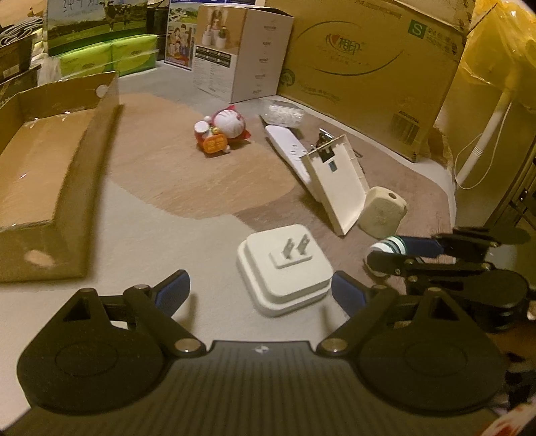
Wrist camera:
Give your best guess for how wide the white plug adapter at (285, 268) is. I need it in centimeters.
6 cm.
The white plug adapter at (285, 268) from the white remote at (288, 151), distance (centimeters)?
18 cm.
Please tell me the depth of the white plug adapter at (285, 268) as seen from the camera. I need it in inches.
7 in.
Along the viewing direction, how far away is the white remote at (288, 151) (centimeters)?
30 cm.
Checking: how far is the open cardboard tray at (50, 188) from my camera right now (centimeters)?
20 cm.
